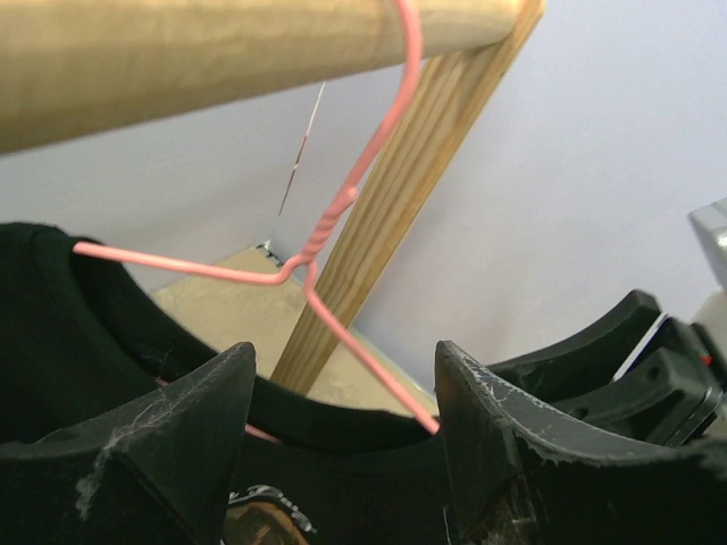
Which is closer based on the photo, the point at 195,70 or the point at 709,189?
the point at 195,70

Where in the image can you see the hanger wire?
[341,204]

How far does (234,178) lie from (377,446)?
56.4cm

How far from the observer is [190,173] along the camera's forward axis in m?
0.60

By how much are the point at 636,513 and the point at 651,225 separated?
592 millimetres

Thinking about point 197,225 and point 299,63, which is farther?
point 197,225

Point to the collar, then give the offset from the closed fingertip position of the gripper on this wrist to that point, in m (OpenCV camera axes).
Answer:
[70,300], offset (-0.126, -0.014, 0.049)

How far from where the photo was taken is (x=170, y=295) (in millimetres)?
707

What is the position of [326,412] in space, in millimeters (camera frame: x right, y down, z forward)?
(-22, 69, 222)

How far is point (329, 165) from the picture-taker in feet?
2.52

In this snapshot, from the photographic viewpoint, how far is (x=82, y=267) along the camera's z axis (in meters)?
0.20

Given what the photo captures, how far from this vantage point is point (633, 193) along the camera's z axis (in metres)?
0.54

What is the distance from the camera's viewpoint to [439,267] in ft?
2.37

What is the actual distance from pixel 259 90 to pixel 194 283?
718 millimetres

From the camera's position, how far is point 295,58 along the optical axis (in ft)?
0.27

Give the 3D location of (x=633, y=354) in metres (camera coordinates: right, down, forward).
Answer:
(0.132, 0.039, 0.219)

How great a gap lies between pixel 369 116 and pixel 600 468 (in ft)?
2.29

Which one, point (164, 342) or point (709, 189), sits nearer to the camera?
point (164, 342)

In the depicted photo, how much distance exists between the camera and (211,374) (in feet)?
0.36
